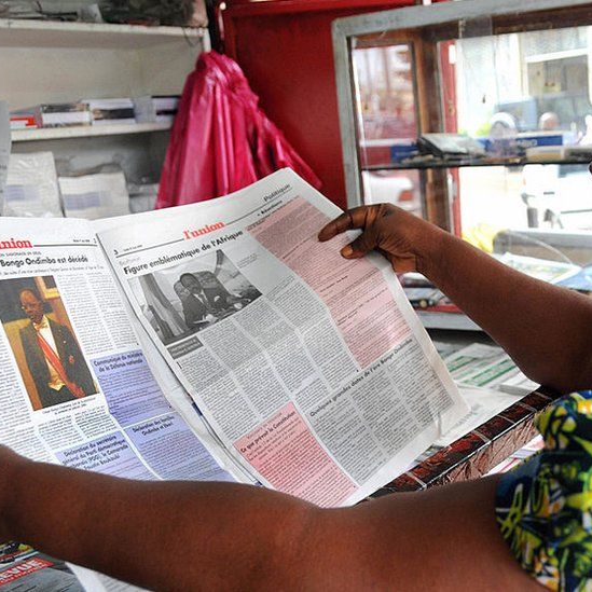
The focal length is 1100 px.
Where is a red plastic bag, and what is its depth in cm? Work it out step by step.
Position in the image: (222, 138)
Endpoints: (209, 198), (233, 60)
Apparent span = sqrt((233 - 209)^2 + (198 - 60)^2) = 140 px
Real span ≈ 37.3 cm
Depth = focal length * real span / apparent span = 1100 * 37.3 / 140 = 293.1 cm
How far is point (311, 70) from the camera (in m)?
3.042
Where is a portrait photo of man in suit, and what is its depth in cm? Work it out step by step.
Position in the image: (43, 343)
Endpoints: (13, 279), (70, 400)
Apparent span = sqrt((70 - 13)^2 + (400 - 279)^2) = 134 px
Real span ≈ 14.4 cm
Depth = focal length * real span / apparent span = 1100 * 14.4 / 134 = 118.2 cm
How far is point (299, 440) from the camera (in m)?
1.277
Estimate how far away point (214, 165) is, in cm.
293.3
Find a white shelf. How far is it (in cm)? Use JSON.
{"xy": [70, 33], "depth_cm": 268.7}
